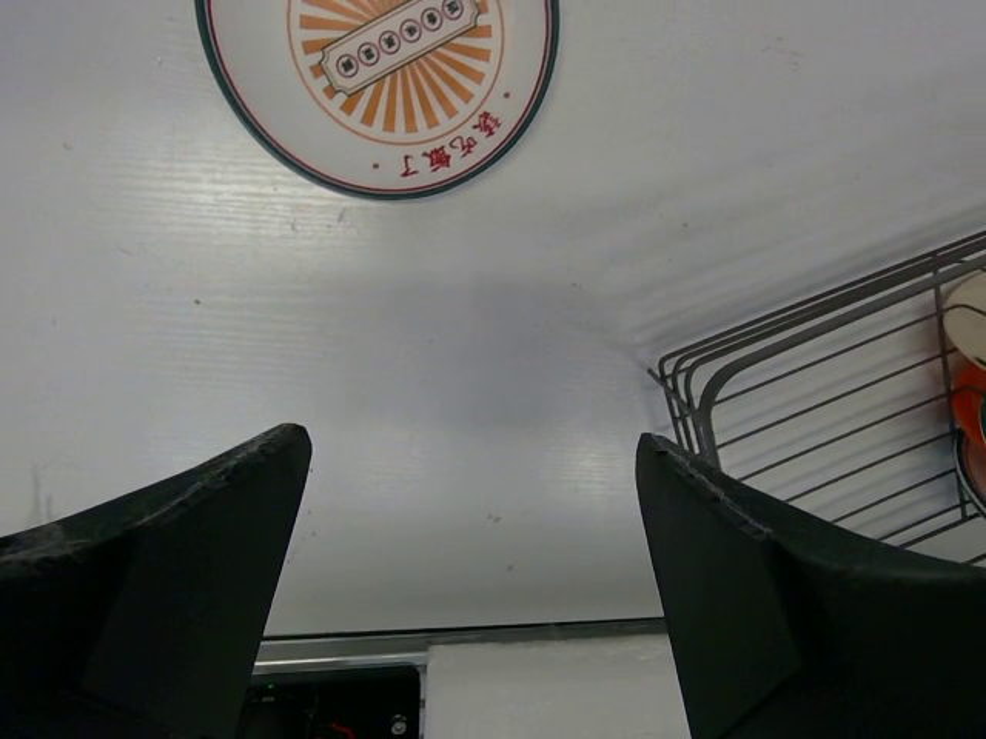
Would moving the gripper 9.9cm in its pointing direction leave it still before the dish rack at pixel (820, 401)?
Yes.
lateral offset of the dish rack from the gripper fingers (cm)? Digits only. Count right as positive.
23.1
